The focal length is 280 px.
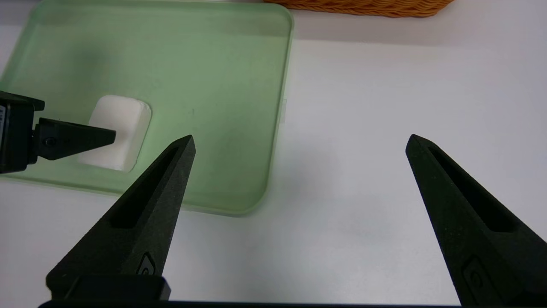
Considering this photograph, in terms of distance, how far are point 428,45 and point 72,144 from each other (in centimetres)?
38.9

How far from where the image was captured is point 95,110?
1.050 ft

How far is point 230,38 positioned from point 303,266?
11.50 inches

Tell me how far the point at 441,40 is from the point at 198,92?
0.305 m

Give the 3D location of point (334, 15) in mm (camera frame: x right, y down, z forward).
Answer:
(76, -183, 360)

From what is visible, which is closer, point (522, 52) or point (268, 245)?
point (268, 245)

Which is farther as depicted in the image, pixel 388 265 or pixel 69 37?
pixel 69 37

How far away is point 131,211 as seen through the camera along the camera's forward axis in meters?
0.081

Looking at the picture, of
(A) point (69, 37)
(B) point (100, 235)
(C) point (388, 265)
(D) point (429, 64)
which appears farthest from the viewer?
(A) point (69, 37)

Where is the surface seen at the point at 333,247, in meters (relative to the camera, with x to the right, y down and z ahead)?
(0.059, 0.093, 0.282)

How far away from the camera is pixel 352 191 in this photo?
0.968ft

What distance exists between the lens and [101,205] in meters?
0.319

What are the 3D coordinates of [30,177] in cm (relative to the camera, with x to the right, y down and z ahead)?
(-30.0, 2.6, 33.5)

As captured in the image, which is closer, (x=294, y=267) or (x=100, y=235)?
(x=100, y=235)

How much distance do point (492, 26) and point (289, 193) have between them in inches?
12.59

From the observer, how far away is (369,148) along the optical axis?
306mm

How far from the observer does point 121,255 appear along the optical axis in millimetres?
64

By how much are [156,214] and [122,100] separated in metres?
0.292

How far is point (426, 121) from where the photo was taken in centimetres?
30.9

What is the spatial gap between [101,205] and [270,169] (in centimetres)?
20.2

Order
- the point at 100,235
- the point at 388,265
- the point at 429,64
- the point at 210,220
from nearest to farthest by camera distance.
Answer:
the point at 100,235 < the point at 388,265 < the point at 210,220 < the point at 429,64

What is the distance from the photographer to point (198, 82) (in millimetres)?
349

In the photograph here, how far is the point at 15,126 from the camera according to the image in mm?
189
